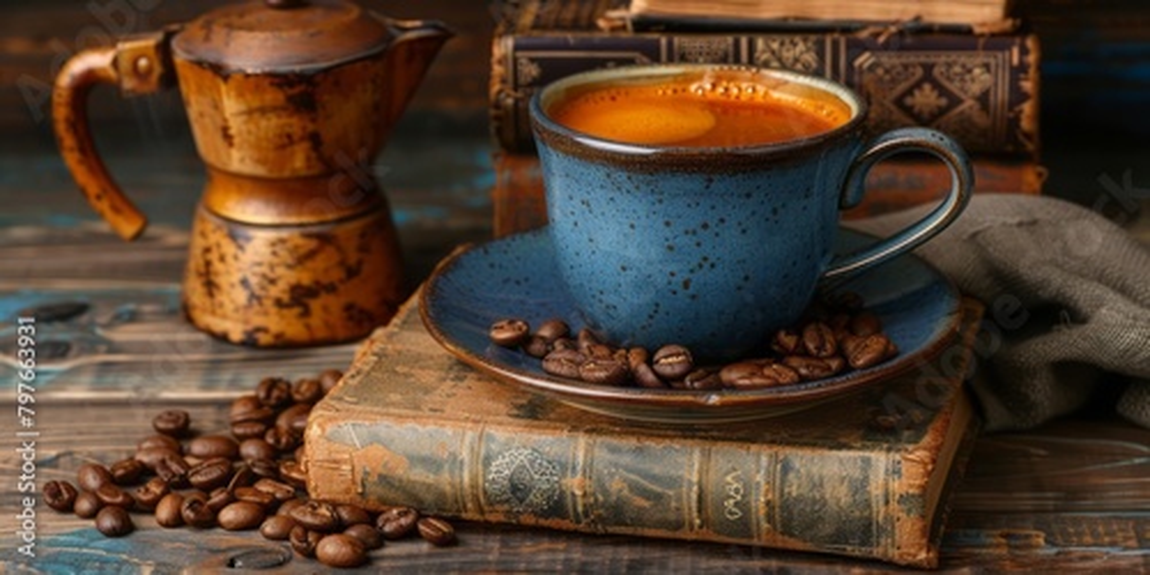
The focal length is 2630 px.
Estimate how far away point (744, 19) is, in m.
0.877
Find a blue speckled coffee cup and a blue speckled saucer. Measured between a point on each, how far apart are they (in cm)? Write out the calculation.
Blue speckled coffee cup: pixel (716, 217), depth ≈ 72.4 cm
Blue speckled saucer: pixel (543, 295), depth ≈ 79.6 cm
Gap in the image plane ≈ 5.3 cm
Depth gap = 79.6 − 72.4 = 7.2 cm
Total distance = √(gap in the image plane² + depth gap²) = √(5.3² + 7.2²) = 8.9 cm
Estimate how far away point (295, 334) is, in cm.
86.8
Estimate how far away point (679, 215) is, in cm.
72.5
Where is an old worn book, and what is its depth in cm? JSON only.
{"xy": [647, 465], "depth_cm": 73.2}
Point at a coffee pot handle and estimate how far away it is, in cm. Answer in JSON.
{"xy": [77, 132], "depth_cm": 88.4}
